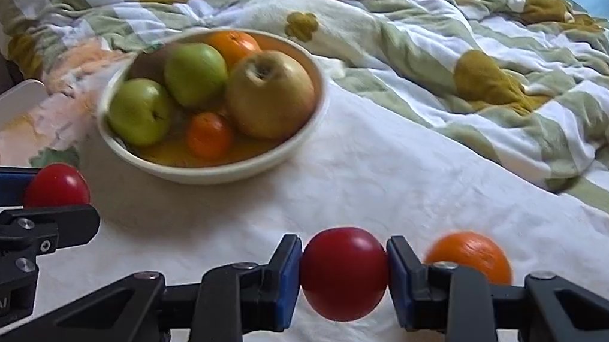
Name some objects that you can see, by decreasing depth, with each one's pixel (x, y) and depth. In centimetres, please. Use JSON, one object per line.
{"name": "orange fruit", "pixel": [234, 46], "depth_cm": 37.4}
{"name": "green apple", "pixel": [195, 74], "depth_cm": 32.9}
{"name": "orange fruit", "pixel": [210, 135], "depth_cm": 32.0}
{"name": "green apple", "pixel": [139, 112], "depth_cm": 31.1}
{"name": "orange fruit", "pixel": [475, 250], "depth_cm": 24.9}

